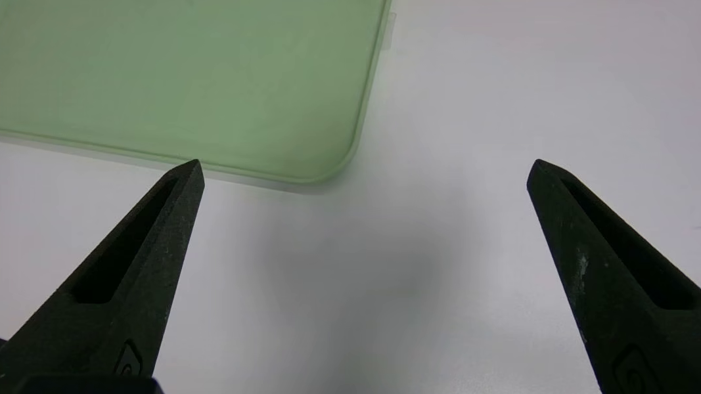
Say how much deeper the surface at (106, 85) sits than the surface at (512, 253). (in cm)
8.2 cm
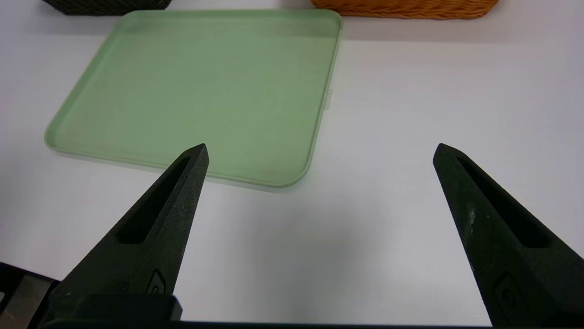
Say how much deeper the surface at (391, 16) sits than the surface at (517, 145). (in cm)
10.1 cm
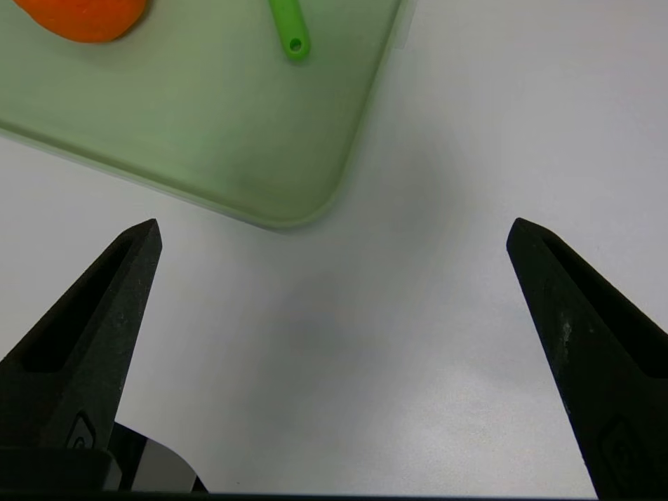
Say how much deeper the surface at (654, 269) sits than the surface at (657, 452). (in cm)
15.5 cm
